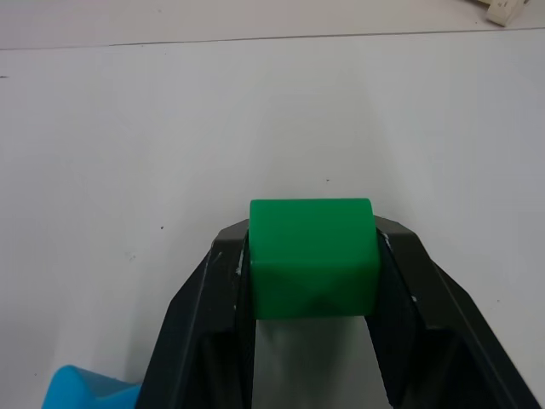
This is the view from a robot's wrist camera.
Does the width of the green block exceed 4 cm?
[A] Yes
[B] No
[B]
